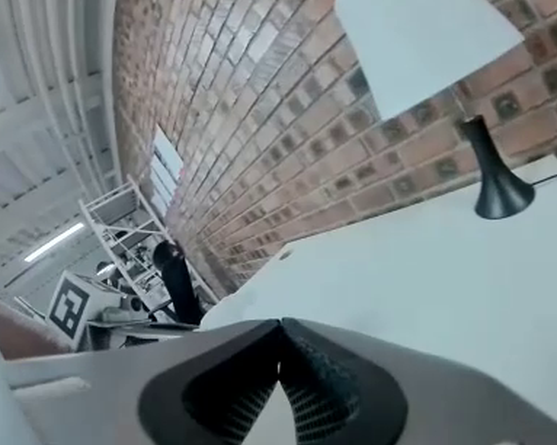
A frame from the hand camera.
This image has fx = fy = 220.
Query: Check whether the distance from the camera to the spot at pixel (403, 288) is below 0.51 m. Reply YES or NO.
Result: YES
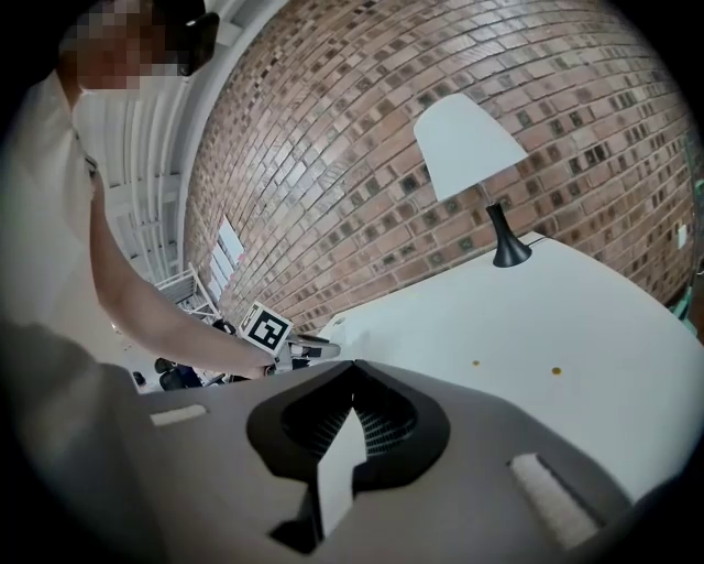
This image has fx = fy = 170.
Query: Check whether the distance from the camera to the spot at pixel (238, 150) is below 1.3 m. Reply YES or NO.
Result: YES
